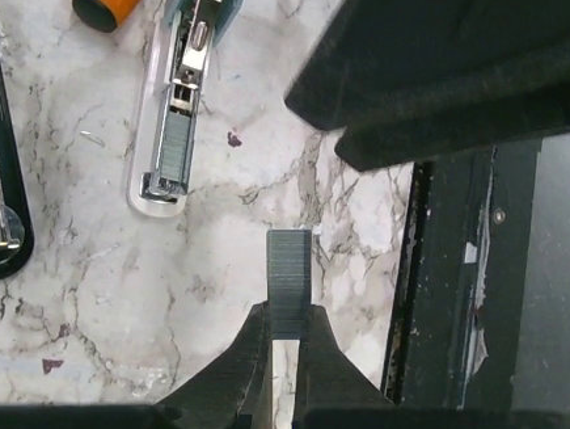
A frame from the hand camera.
Input: The spot at pixel <142, 394> or the spot at pixel <454, 235>, which one's closer?
Output: the spot at pixel <142, 394>
Input: The spot at pixel <473, 396> or the spot at pixel <488, 88>, which one's closer?
Output: the spot at pixel <488, 88>
Input: The spot at pixel <553, 340> or the spot at pixel <198, 318>, which one's closer?
Output: the spot at pixel <198, 318>
Input: What's the depth of the spot at pixel <564, 213> in this frame? A rough figure will do.
Output: approx. 18 inches
Input: What is the Euclidean distance between the spot at pixel <553, 340> and the spot at pixel <473, 396>? A rough figure will do.
Output: approx. 5 inches
